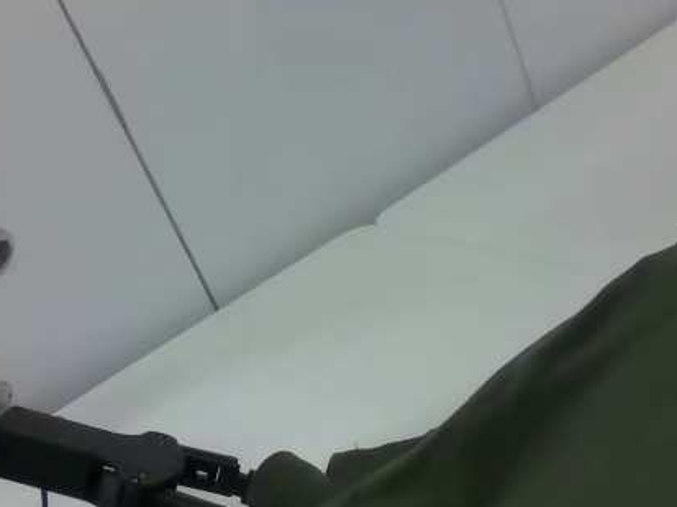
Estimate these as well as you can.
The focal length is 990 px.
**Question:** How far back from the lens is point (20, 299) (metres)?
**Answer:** Roughly 0.791m from the viewpoint.

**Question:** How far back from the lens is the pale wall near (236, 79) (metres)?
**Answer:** Roughly 0.838m from the viewpoint.

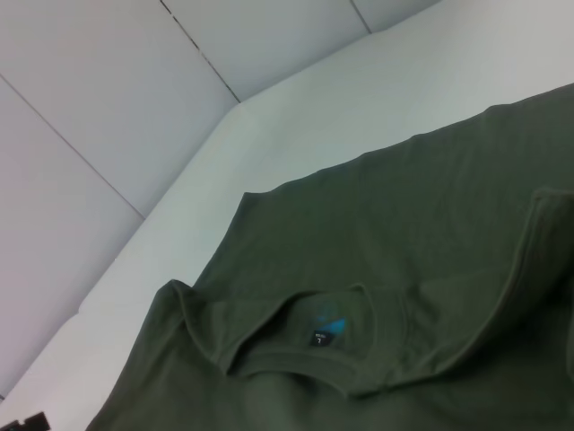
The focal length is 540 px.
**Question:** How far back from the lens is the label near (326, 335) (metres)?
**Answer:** Roughly 0.443m from the viewpoint.

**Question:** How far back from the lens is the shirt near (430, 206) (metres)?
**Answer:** Roughly 0.485m from the viewpoint.

